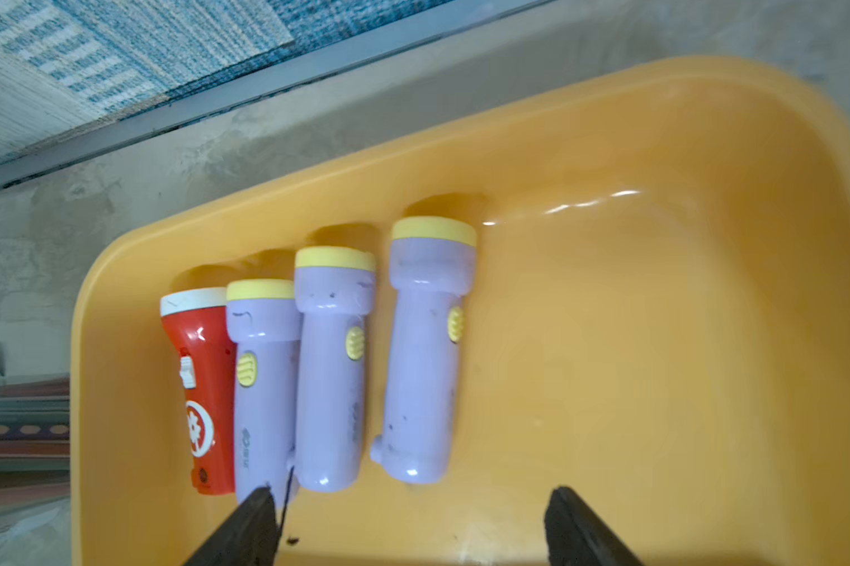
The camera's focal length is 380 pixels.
(1) Sideways, where's the lavender flashlight seen at 431,258 compared to the fingertips (cm)?
Solution: right by 0.8
(2) Sideways, where's the yellow tray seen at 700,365 compared to the fingertips (cm)?
Solution: right by 13.8
(3) The lavender flashlight seen at 431,258 — how far ahead of the fingertips along the approach axis (cm)? Leave out the unit.
Solution: 11.1
